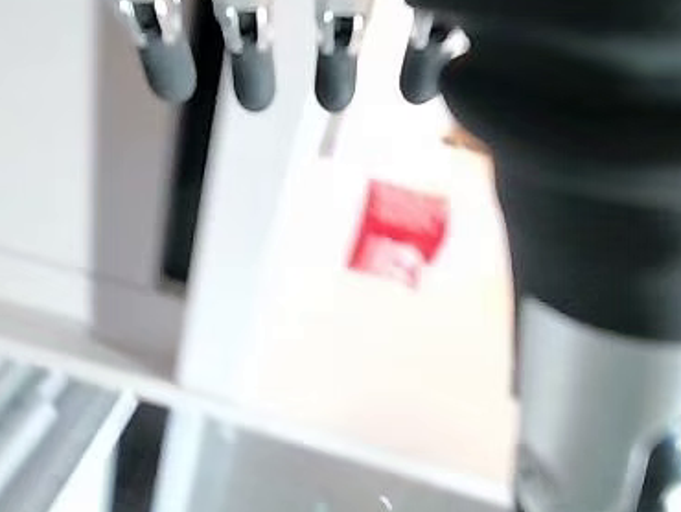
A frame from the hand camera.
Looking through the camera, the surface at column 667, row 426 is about 7.3 cm away.
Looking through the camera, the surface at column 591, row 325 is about 7.1 cm away.
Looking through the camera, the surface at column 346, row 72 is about 17.6 cm away.
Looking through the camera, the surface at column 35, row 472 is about 38.4 cm away.
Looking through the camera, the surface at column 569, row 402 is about 7.7 cm away.
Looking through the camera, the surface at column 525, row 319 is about 8.0 cm away.
